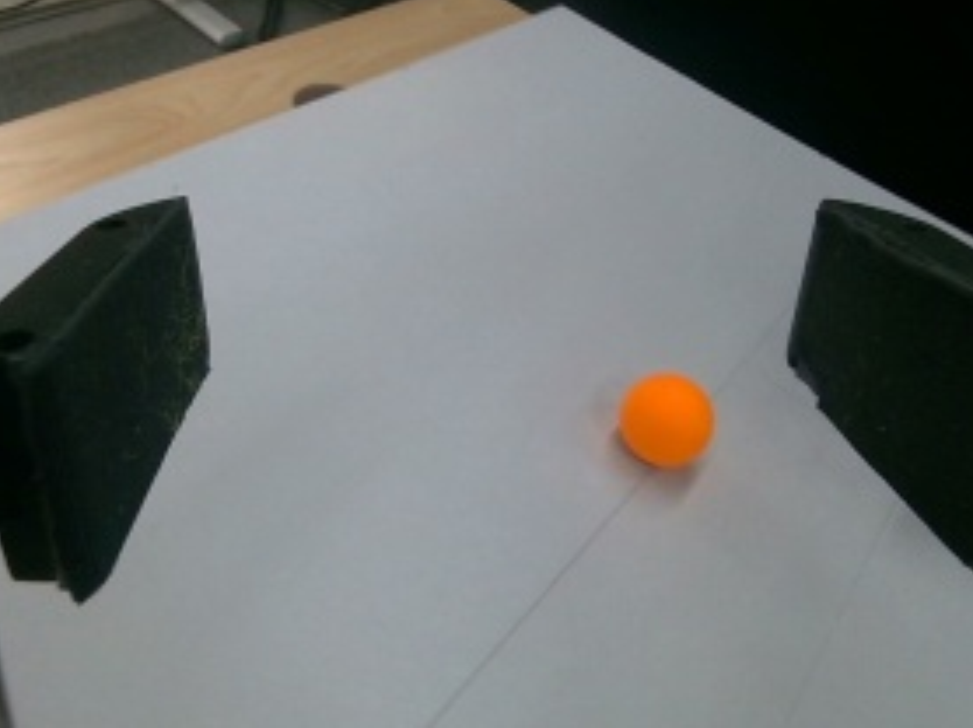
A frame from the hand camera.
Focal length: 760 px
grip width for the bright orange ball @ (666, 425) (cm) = 4
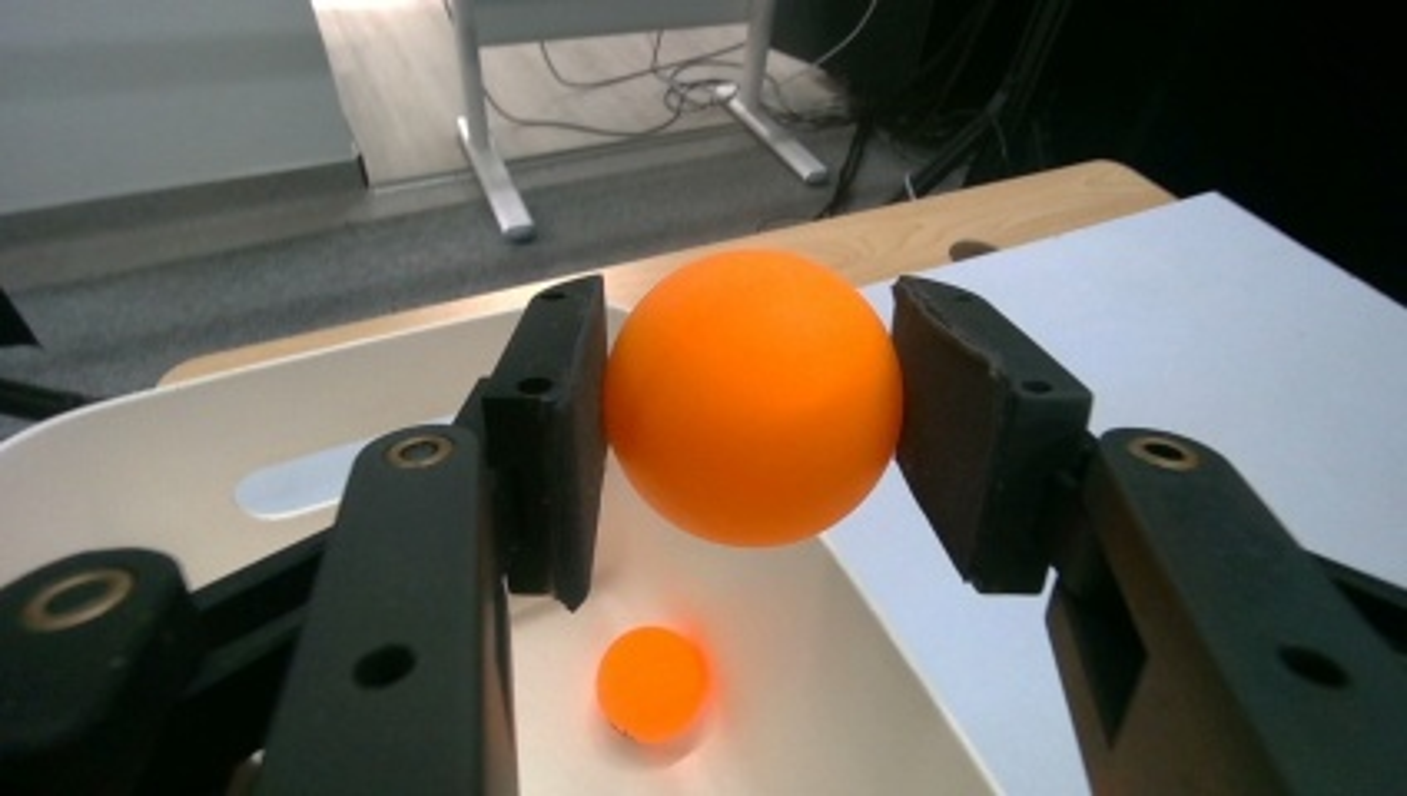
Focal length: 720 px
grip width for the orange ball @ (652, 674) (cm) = 4
